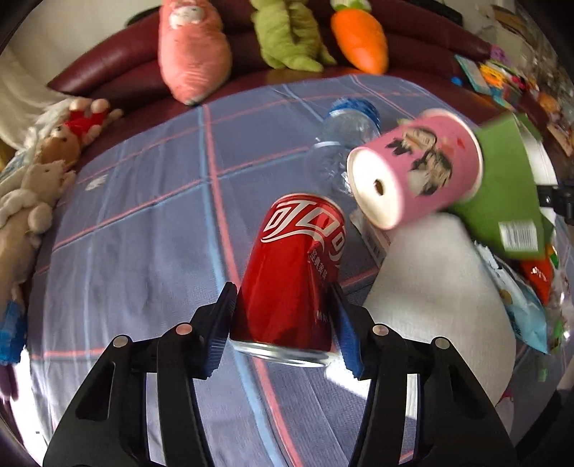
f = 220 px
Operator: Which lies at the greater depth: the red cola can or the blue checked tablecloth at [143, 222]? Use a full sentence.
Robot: As for the red cola can and the blue checked tablecloth, the farther away is the blue checked tablecloth.
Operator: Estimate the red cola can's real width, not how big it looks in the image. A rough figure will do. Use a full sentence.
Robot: The span of the red cola can from edge to edge is 0.04 m.
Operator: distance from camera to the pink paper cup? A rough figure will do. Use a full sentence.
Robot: In camera coordinates, the pink paper cup has a depth of 0.10 m.
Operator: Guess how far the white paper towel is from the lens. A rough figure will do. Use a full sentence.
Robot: Relative to the camera, the white paper towel sits at a depth of 0.10 m.
